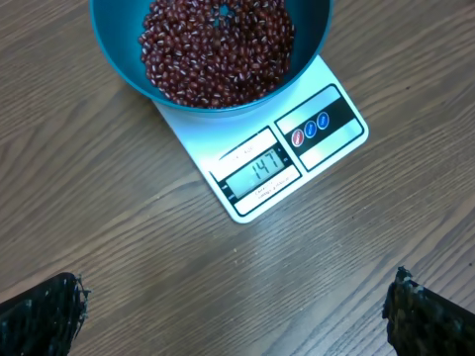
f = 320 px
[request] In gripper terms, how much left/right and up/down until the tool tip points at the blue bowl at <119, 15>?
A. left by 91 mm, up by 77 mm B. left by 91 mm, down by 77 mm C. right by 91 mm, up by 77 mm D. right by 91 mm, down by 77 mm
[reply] A
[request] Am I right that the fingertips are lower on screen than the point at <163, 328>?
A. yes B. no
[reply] B
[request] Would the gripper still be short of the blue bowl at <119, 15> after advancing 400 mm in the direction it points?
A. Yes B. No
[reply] B
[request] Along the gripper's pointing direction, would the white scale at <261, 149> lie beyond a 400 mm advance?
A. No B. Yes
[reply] A
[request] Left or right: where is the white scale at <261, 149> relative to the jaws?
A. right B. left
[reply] A
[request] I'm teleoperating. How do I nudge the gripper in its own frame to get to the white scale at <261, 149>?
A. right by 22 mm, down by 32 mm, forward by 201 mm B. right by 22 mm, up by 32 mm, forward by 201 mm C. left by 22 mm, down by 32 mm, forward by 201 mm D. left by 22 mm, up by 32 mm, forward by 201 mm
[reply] A
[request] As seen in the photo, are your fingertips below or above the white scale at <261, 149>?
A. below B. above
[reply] A
